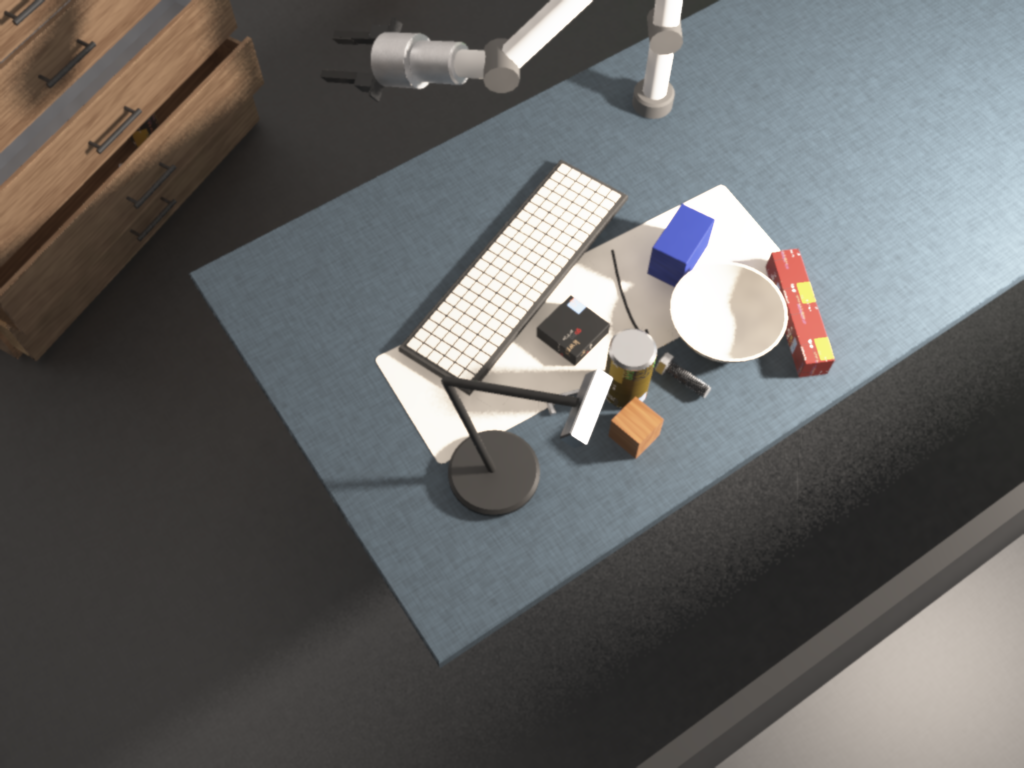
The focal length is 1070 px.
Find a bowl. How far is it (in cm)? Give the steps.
Pixel: (728, 312)
Opposite edges: (671, 312), (786, 312)
Apparent size = 786 - 671 = 115 px
Physical size ~ 16.8 cm
Depth = focal length * physical size / apparent size = 1070 * 16.8 / 115 = 156.3 cm
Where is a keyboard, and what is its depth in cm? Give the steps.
Pixel: (513, 275)
Opposite edges: (484, 248), (545, 301)
Apparent size = sqrt((545 - 484)**2 + (301 - 248)**2) = 81 px
Physical size ~ 13.1 cm
Depth = focal length * physical size / apparent size = 1070 * 13.1 / 81 = 173.0 cm
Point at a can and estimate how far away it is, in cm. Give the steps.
Pixel: (629, 366)
Opposite edges: (606, 363), (651, 374)
Apparent size = sqrt((651 - 606)**2 + (374 - 363)**2) = 46 px
Physical size ~ 6.3 cm
Depth = focal length * physical size / apparent size = 1070 * 6.3 / 46 = 146.5 cm
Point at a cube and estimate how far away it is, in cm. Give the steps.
Pixel: (635, 427)
Opposite edges: (618, 444), (652, 410)
Apparent size = sqrt((652 - 618)**2 + (444 - 410)**2) = 48 px
Physical size ~ 6.7 cm
Depth = focal length * physical size / apparent size = 1070 * 6.7 / 48 = 149.4 cm
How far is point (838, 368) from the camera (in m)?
1.585
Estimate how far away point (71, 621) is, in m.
2.016
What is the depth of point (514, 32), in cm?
273.0
